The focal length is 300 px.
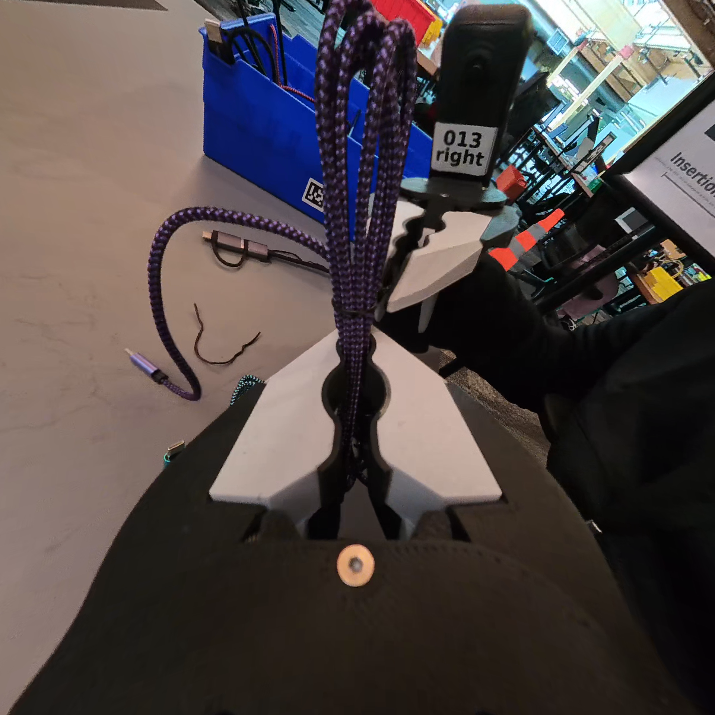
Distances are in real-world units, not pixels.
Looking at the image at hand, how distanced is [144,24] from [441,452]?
2.171 ft

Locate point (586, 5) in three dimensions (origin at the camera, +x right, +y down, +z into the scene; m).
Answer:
(3.300, -5.070, 4.319)

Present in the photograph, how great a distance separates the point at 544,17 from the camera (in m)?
4.464

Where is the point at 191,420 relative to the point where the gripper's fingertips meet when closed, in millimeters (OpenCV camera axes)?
(-107, 56, 41)

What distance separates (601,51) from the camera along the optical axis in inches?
177.86

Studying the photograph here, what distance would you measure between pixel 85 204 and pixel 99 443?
0.630 ft

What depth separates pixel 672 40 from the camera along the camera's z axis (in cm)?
426.4

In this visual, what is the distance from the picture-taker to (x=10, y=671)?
0.117 meters

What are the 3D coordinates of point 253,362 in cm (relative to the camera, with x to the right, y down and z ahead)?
(-8.2, 0.4, 23.6)

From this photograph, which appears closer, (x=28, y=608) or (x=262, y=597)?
(x=262, y=597)

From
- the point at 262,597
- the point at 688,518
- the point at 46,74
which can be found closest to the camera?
the point at 262,597

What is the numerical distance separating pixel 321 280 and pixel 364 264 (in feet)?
0.784

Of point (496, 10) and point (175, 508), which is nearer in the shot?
point (175, 508)

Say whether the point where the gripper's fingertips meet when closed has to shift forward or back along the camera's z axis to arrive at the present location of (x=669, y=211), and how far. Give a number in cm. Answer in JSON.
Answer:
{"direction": "forward", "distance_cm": 26.3}

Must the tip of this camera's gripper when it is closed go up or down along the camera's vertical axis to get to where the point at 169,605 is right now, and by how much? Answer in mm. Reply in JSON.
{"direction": "down", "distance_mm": 52}

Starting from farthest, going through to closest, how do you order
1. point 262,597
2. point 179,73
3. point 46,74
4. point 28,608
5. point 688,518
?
1. point 179,73
2. point 46,74
3. point 688,518
4. point 28,608
5. point 262,597

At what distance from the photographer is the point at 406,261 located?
0.410 feet

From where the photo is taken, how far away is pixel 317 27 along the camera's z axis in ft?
12.190

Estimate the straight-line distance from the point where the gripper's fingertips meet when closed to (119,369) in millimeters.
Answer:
155

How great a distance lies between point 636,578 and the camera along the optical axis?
18.4cm

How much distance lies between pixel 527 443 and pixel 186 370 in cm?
167.8

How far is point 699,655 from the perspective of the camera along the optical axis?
6.00 inches

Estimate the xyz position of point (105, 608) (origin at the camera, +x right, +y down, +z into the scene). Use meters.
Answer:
(-0.040, 0.040, 0.048)

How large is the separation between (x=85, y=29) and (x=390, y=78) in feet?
1.675

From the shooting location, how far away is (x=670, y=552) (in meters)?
0.182

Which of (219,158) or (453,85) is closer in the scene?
(453,85)

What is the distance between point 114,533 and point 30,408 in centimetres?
7.9
